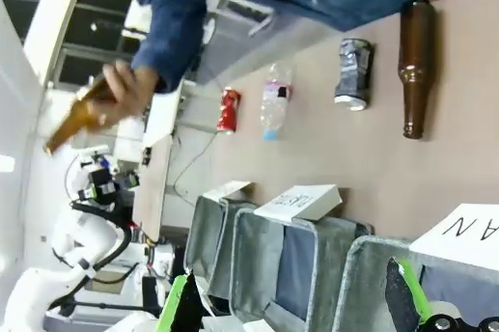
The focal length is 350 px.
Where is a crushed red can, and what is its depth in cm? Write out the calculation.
Position in the image: (227, 124)
Endpoints: (225, 132), (232, 89)
Span in the image = sqrt((232 - 225)^2 + (132 - 89)^2) = 44 px
Actual span ≈ 13.1 cm
Depth = focal length * actual span / span in the image = 350 * 13.1 / 44 = 104.2 cm
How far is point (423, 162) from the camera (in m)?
0.436
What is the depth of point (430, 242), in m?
0.311
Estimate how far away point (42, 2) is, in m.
3.354
